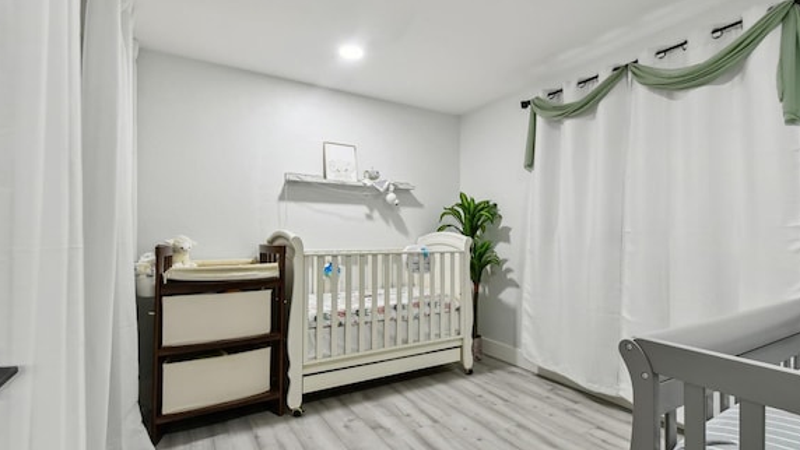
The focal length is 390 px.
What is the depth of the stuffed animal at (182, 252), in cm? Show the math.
Endpoints: (165, 243), (195, 243)
Physical size ≈ 18.0 cm
Size in pixels = 195 - 165 = 30 px
Distance = focal length · physical size / size in pixels = 390 · 18.0 / 30 = 234.0 cm
